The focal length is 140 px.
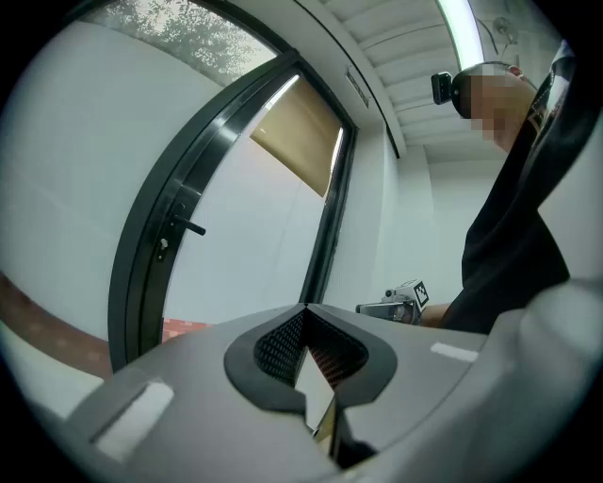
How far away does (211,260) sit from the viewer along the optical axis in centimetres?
45.7

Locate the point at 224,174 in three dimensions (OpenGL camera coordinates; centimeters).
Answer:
(-28.9, 24.7, -46.3)

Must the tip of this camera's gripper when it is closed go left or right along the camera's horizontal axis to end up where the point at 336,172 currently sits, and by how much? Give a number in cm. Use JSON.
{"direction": "right", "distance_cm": 20.7}

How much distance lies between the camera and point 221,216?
475mm

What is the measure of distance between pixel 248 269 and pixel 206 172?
0.397 m

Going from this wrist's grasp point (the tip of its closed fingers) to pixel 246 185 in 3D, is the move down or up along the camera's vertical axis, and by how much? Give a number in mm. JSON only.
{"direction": "up", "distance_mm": 272}

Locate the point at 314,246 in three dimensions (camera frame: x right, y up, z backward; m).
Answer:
(0.064, -0.034, -0.764)

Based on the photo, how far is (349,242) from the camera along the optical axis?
762mm

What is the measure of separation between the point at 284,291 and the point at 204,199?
51.5 cm

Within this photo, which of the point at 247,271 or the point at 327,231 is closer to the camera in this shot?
the point at 247,271

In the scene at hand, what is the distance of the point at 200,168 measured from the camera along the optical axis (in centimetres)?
39.5

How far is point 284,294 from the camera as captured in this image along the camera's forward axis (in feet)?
2.166

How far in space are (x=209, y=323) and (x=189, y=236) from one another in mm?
333

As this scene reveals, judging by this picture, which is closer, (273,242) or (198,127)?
(198,127)

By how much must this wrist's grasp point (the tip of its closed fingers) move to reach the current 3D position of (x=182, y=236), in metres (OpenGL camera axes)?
(-0.401, 0.067, -0.275)

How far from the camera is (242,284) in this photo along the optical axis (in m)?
0.533

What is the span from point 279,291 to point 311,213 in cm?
42.3

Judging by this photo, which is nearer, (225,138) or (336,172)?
(225,138)

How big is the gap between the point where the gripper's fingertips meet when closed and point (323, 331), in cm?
2.9

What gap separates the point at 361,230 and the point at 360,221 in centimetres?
5.7

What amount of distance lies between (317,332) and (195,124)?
628 millimetres

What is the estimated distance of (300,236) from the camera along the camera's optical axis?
70.4cm

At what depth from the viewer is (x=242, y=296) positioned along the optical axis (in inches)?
20.91

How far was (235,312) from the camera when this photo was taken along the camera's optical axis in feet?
1.670

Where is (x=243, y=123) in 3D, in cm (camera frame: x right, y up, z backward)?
(-24.6, 49.1, -47.1)
